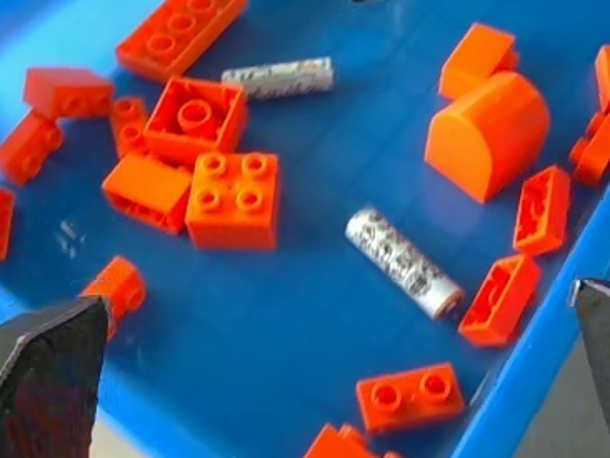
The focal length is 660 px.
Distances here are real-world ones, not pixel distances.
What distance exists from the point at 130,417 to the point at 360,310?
0.094 meters

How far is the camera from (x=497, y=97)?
0.735ft

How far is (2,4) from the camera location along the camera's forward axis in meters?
0.238

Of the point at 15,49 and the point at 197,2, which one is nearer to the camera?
the point at 15,49

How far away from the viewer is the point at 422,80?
0.273m

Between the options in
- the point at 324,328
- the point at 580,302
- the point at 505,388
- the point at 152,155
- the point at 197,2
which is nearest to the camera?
the point at 580,302

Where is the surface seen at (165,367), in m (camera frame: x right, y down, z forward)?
(-0.045, 0.045, 0.210)

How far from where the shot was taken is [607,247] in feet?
0.552

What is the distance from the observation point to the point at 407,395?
0.191m

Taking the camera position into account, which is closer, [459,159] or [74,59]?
[459,159]

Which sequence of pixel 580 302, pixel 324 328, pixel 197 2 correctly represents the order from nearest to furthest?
pixel 580 302 → pixel 324 328 → pixel 197 2

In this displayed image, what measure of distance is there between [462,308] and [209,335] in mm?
84

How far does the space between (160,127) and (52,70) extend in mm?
54

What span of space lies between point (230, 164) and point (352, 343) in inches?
3.05

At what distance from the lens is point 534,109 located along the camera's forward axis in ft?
0.741

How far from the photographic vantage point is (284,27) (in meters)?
0.297

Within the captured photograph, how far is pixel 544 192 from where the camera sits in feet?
0.761

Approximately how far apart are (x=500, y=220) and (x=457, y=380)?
63 millimetres

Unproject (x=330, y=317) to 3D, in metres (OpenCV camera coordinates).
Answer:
(0.008, 0.030, 0.217)

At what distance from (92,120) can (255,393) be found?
141 mm

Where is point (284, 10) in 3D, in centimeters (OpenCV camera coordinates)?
(-1.0, -9.8, 30.3)

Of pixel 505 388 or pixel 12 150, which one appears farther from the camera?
pixel 12 150

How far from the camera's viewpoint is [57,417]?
7.6 centimetres
